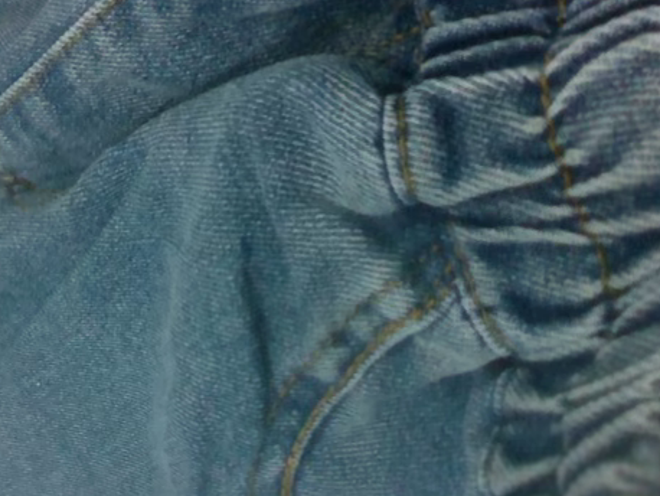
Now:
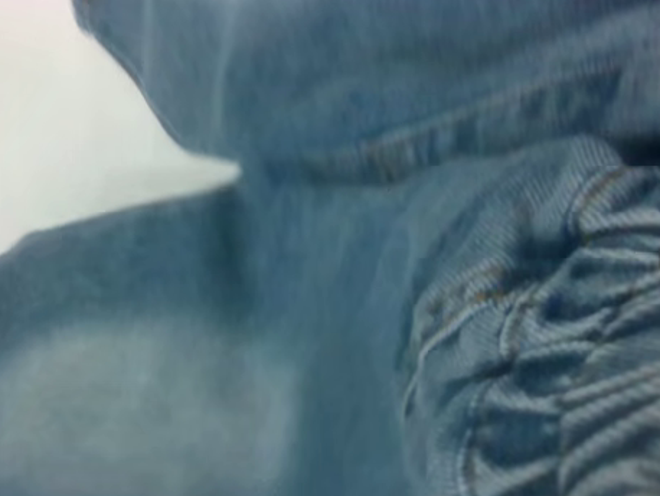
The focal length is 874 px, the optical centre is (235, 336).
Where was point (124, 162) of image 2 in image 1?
out of view
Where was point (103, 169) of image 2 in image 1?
out of view
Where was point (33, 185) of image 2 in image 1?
out of view
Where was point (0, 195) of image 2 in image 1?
out of view
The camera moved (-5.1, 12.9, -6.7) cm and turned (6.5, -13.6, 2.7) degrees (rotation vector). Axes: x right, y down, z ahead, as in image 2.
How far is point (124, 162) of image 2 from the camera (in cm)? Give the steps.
Match in image 1: out of view, so can't triangulate
Depth ≈ 51.4 cm
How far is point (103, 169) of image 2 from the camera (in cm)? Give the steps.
Match in image 1: out of view, so can't triangulate
Depth ≈ 54.3 cm
